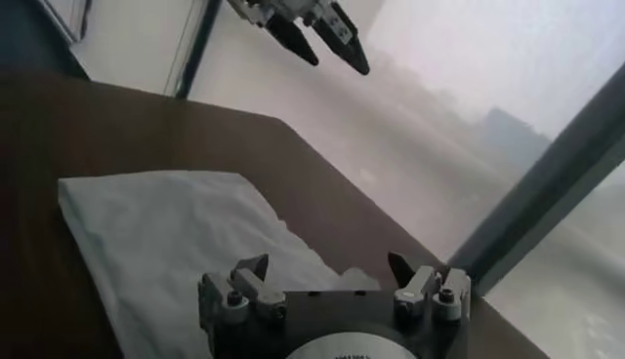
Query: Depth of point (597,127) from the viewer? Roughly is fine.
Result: 59 cm or so.
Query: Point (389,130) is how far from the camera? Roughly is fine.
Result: 84 cm, roughly.
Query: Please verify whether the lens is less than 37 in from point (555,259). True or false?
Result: true
